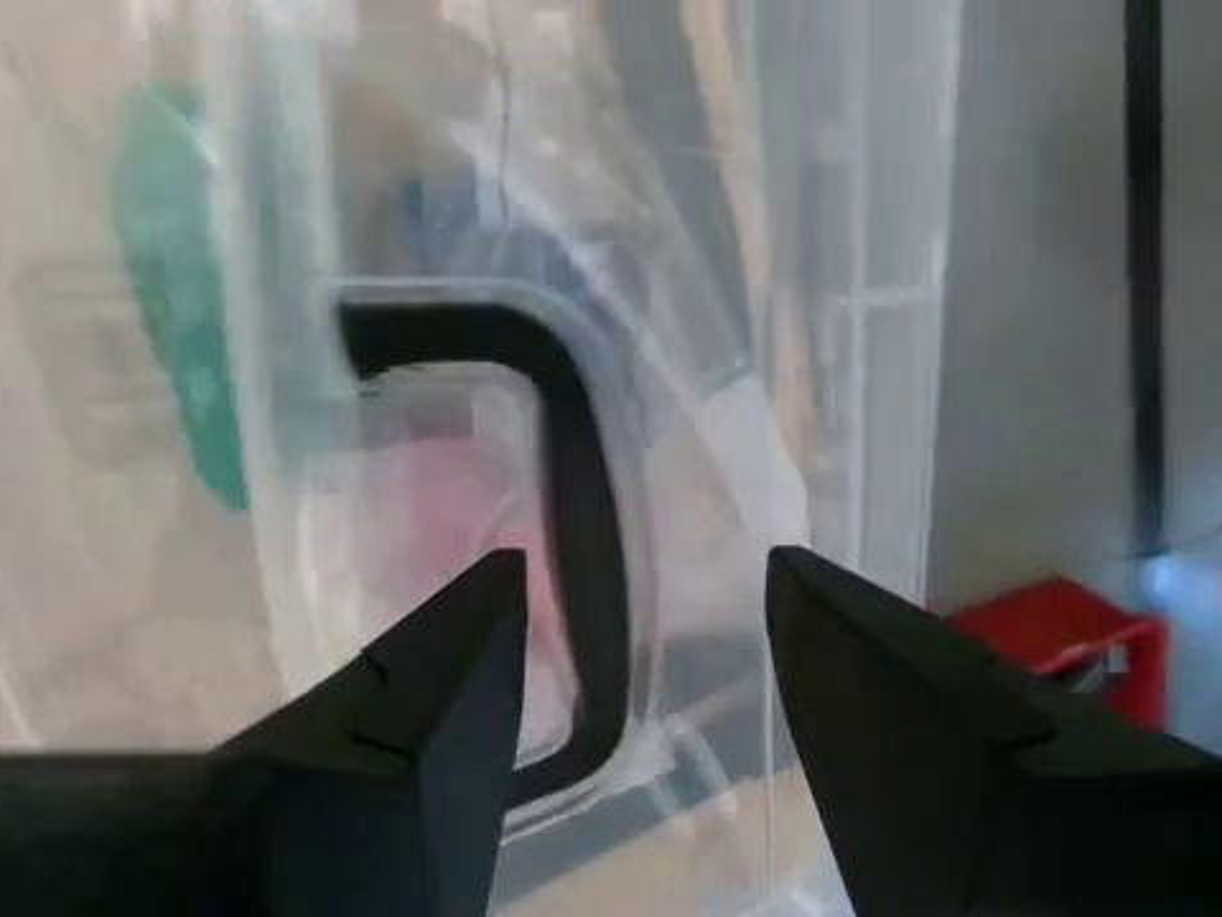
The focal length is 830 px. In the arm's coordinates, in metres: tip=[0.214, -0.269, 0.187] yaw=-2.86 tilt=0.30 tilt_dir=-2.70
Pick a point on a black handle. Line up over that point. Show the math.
Black handle: pixel (434, 332)
Going straight down, the gripper lands at: (434, 340)
Error right in the image: about 0.000 m
Error up in the image: about 0.003 m
Image right, in the arm's axes = (cos(yaw), sin(yaw)) = (cos(-2.86), sin(-2.86)) = (-0.961, -0.278)
Image up, in the arm's axes = (-sin(yaw), cos(yaw)) = (0.278, -0.961)
Move = error right * image right + error up * image up = 0.000 * (-0.961, -0.278) + 0.003 * (0.278, -0.961) = (0.001, -0.003) m
New position = tip + move = (0.214, -0.269) + (0.001, -0.003) = (0.215, -0.272) m
Length of the move = sqrt(0.001^2 + (-0.003)^2) = 0.003 m
Lined up before moving (within 0.02 m)? 0.003 < 0.02, so yes
